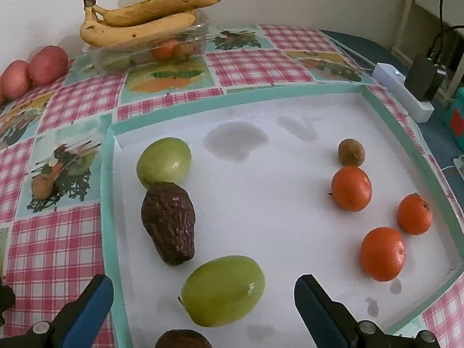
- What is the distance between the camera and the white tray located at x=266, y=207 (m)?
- It's roughly 0.186 meters from the lens.
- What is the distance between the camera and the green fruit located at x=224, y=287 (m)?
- It's roughly 0.129 meters from the lens.
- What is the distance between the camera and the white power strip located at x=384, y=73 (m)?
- It's roughly 0.256 meters from the lens.
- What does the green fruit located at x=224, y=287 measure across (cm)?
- The green fruit located at x=224, y=287: about 4.9 centimeters.
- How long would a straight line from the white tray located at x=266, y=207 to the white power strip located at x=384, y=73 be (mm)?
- ~329 millimeters
